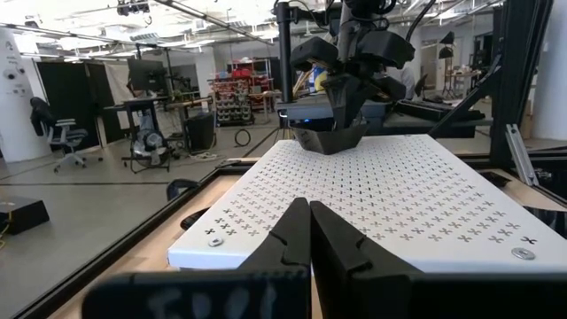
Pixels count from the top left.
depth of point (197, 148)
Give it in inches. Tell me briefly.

The depth of point (197, 148) is 152.1 inches.

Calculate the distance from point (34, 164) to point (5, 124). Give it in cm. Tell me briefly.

The vector from point (34, 164) to point (5, 124) has a length of 67.5 centimeters.

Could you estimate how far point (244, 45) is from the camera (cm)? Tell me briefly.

Point (244, 45) appears at a camera distance of 463.0 centimeters.

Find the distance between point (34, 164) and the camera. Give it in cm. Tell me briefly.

Point (34, 164) sits 401.5 centimeters from the camera.

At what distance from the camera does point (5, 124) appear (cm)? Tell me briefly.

From where the picture was taken, point (5, 124) is about 399.6 centimeters away.

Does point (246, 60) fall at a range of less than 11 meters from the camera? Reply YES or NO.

YES

